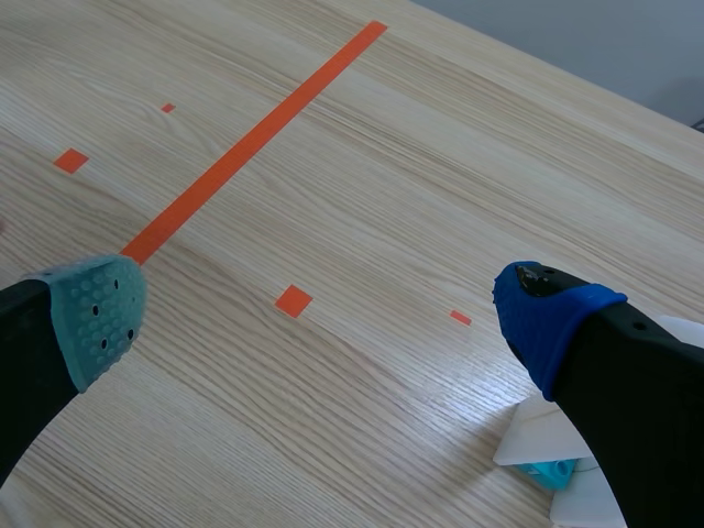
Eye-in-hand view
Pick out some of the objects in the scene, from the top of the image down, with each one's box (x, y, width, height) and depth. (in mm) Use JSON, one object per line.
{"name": "teal plastic object", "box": [26, 255, 120, 138], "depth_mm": 90}
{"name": "teal plastic object", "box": [516, 459, 62, 32], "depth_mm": 257}

